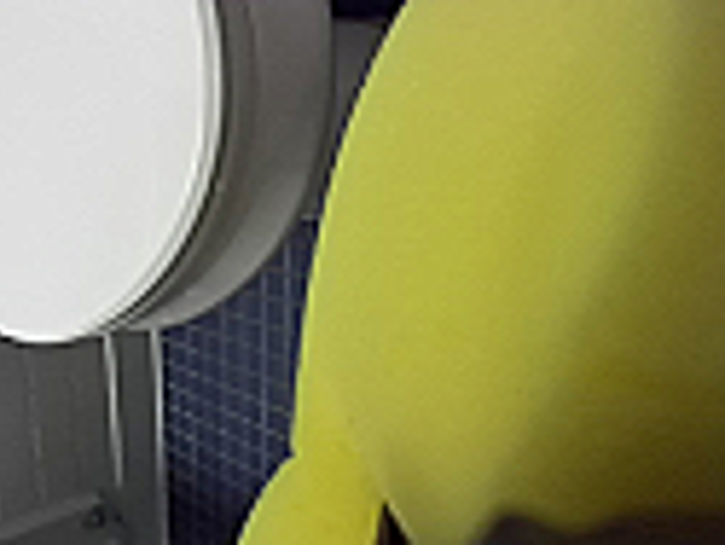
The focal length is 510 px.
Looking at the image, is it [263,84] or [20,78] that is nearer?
[263,84]

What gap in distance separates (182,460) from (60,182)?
1.015 m

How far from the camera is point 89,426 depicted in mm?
993

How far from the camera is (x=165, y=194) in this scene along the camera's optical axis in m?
0.269

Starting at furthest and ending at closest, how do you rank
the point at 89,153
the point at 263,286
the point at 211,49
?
1. the point at 263,286
2. the point at 89,153
3. the point at 211,49

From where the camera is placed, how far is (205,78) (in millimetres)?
240

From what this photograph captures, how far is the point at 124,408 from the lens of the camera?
105.5 cm

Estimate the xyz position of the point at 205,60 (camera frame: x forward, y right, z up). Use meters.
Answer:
(0.239, -0.074, 0.100)

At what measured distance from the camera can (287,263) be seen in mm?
876

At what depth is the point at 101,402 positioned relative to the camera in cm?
100.7

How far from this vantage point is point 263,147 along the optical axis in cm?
26.8

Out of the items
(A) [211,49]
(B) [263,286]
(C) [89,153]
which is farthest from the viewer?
(B) [263,286]

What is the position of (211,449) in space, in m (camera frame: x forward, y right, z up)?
(1.097, -0.330, -0.388)

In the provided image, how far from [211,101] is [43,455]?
961mm

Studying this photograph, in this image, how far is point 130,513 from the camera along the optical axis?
1103 millimetres

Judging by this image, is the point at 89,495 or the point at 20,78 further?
the point at 89,495

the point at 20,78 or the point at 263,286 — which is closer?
the point at 20,78

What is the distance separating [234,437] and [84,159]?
0.853 metres

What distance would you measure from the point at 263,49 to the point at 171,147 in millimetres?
69

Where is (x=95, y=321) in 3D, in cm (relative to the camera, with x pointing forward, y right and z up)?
(32.6, -17.4, -3.2)

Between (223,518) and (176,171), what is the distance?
107.0 centimetres

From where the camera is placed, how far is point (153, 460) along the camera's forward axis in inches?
44.62

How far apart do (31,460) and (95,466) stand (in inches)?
5.23
